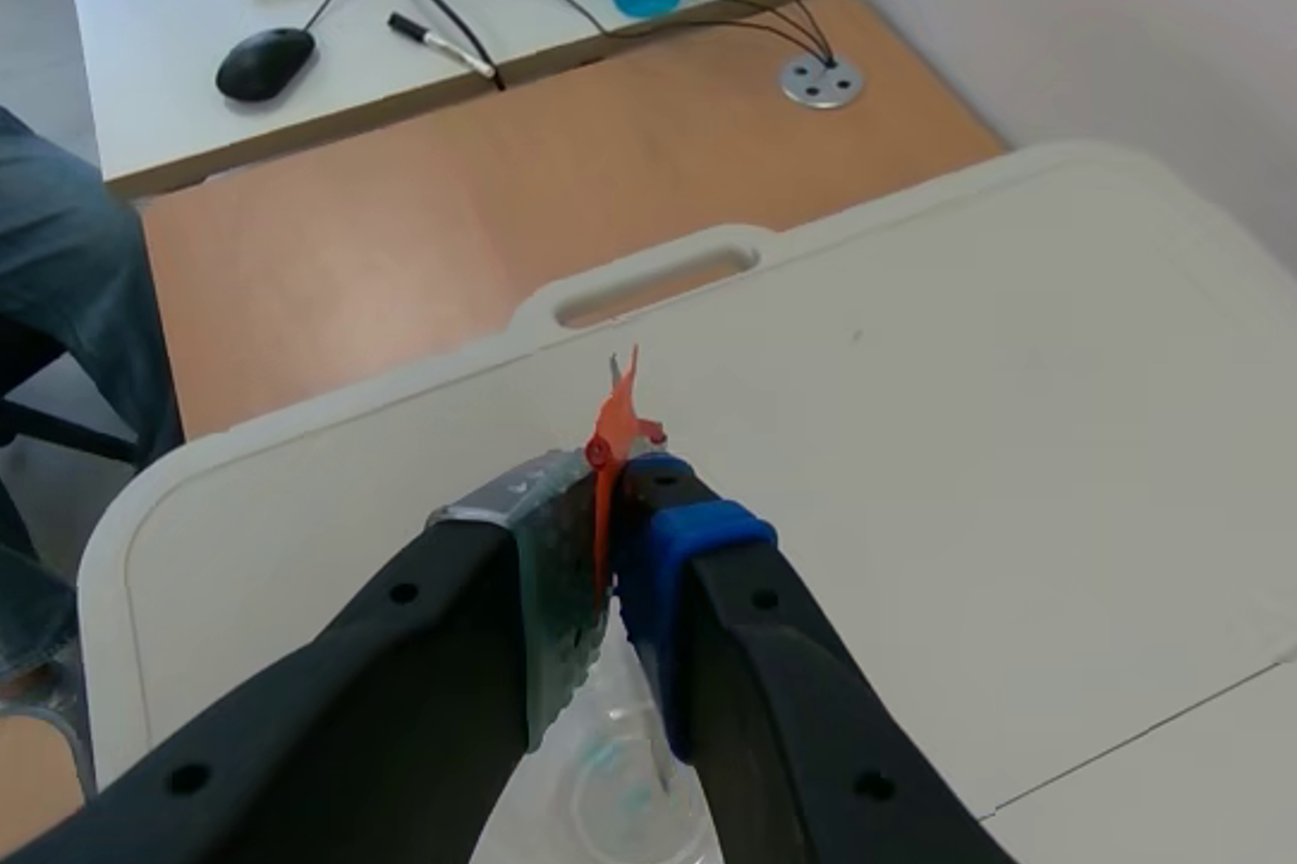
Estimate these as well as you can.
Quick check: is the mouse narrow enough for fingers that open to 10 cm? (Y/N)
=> Y
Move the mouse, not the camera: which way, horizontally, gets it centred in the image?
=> right
